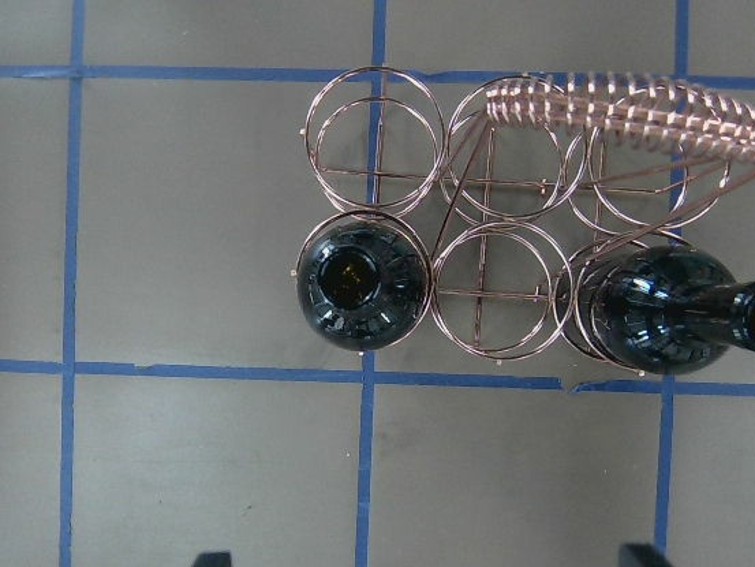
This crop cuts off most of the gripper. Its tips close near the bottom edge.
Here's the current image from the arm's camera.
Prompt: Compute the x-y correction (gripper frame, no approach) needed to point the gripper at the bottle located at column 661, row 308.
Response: Go 133 mm to the right and 53 mm up.

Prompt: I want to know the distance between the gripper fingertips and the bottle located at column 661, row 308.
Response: The bottle located at column 661, row 308 is 219 mm away.

